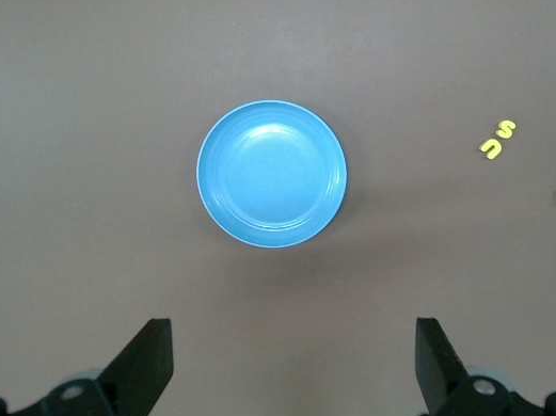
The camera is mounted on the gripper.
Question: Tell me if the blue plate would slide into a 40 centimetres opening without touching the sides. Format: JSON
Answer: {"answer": true}

